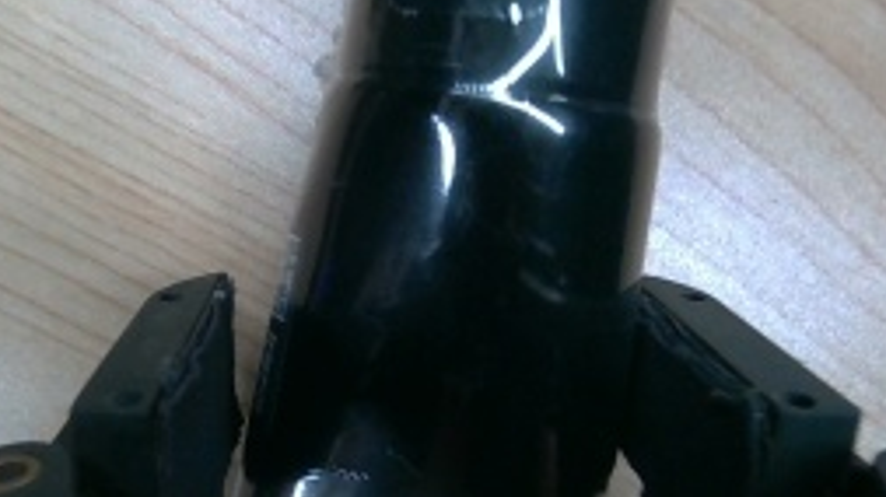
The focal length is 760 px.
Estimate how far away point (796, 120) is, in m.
0.12
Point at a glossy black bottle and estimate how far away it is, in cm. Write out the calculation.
Location: (446, 365)
Opposite edges: (289, 269), (627, 330)
Apparent span = √((627 − 289)² + (330 − 269)²) = 343 px
Actual span ≈ 3.5 cm
Distance from the camera = focal length × actual span ÷ apparent span = 760 × 3.5 ÷ 343 = 7.8 cm
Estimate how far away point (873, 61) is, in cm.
11.5
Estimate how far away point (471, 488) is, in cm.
7.3
